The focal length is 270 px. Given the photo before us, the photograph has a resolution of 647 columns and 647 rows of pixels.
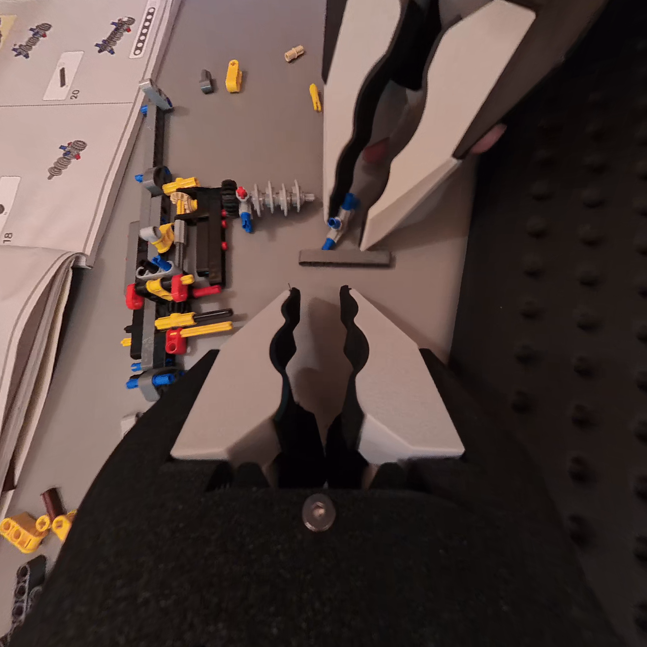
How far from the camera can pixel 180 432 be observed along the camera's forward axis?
0.068m

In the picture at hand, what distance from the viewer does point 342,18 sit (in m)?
0.111

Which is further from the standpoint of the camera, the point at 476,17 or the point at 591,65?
the point at 591,65

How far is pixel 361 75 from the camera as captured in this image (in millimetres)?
116

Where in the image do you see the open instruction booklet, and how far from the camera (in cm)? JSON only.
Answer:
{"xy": [63, 115], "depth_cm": 21.9}

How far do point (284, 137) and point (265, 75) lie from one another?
0.064 meters

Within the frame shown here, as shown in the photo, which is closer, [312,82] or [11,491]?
[11,491]

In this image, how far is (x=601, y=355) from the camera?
0.120 m

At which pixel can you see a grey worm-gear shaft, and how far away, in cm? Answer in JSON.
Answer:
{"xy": [280, 197], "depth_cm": 16.4}

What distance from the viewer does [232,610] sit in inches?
1.54

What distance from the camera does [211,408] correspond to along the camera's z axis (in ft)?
0.242

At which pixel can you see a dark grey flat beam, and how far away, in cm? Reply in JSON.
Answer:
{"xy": [345, 258], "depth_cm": 16.2}

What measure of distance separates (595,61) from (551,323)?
0.535ft

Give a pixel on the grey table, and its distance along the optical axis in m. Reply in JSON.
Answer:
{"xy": [252, 133], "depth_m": 0.199}

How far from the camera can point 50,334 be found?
16.9 cm

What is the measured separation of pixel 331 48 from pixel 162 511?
0.173 m

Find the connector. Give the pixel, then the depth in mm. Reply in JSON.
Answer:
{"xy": [339, 221], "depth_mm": 156}

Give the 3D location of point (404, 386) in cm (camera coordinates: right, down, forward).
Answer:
(2.4, 1.9, 8.1)

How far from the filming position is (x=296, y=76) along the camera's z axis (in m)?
0.207

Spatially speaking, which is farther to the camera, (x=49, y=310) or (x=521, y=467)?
(x=49, y=310)

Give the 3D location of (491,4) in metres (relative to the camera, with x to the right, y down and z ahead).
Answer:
(0.053, -0.102, 0.087)

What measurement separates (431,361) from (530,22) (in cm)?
10.9
